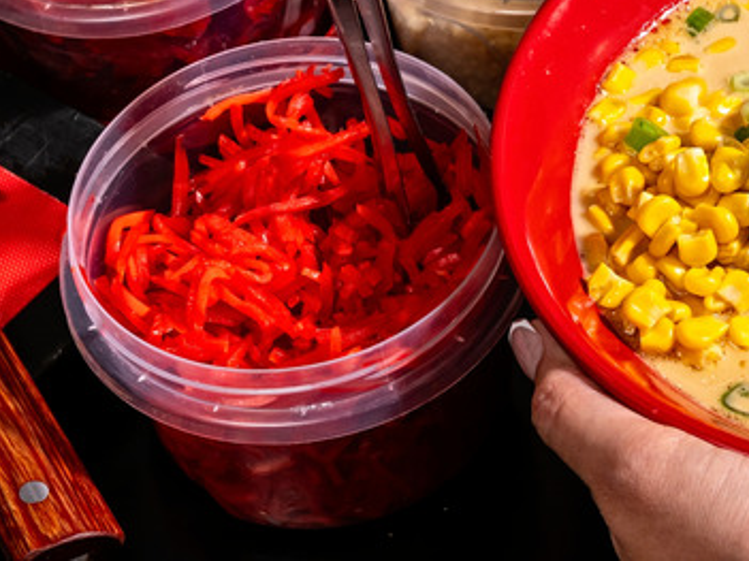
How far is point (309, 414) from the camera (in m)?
0.721
